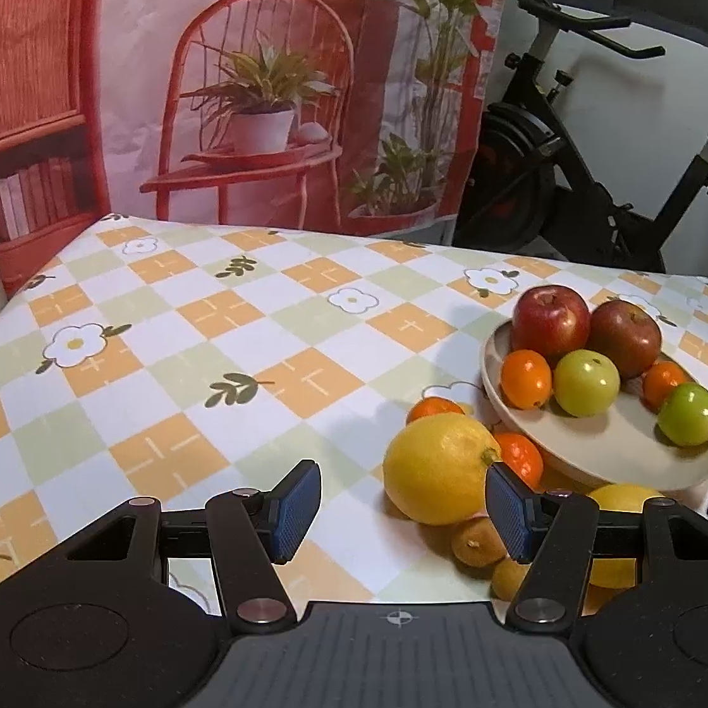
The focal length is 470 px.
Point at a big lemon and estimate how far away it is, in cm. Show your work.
Location: (436, 461)
Endpoints: (421, 523), (456, 414)
Apparent span = sqrt((456 - 421)**2 + (523 - 414)**2) = 114 px
Physical span ~ 5.2 cm
Distance from the camera = focal length * physical span / apparent span = 470 * 5.2 / 114 = 21.4 cm
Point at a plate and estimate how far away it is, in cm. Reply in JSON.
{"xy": [619, 444], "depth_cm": 29.4}
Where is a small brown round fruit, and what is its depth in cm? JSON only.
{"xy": [478, 547], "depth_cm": 20.0}
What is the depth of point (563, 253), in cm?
146.9
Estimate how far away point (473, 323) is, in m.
0.393
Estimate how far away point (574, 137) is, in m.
1.562
